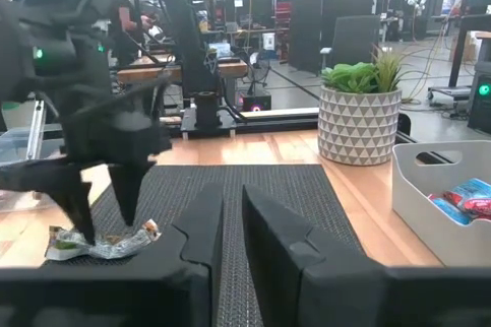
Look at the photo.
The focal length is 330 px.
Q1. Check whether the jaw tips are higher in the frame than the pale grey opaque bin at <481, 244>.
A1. Yes.

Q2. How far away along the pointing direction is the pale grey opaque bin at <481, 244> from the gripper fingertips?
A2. 0.136 meters.

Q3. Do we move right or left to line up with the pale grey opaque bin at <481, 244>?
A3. Right.

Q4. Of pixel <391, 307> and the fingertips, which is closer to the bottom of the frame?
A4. Pixel <391, 307>.

